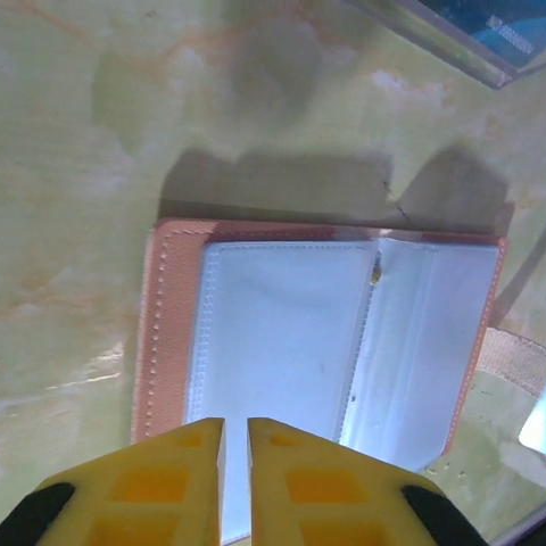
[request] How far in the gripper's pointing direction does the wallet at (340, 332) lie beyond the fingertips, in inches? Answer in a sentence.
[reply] The along-axis distance from the fingertips to the wallet at (340, 332) works out to 1.7 in.
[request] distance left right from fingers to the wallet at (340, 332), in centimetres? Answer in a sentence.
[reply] The side offset from the fingertips to the wallet at (340, 332) works out to 3.2 cm right.
